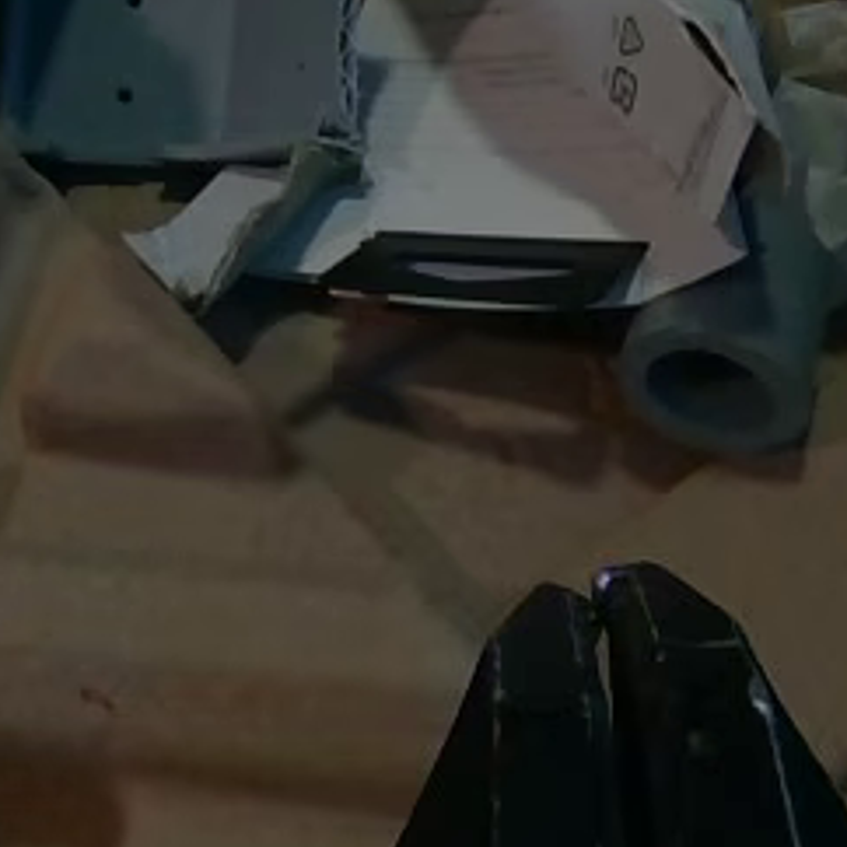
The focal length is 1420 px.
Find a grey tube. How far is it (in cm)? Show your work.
Pixel: (719, 358)
Edge pixels: (672, 437), (821, 251)
Apparent span = sqrt((821 - 672)^2 + (437 - 251)^2) = 238 px
Physical span: about 3.7 cm
Depth = focal length * physical span / apparent span = 1420 * 3.7 / 238 = 22.1 cm
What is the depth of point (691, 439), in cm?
21.9
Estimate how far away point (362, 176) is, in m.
0.24
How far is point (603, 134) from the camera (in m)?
0.23
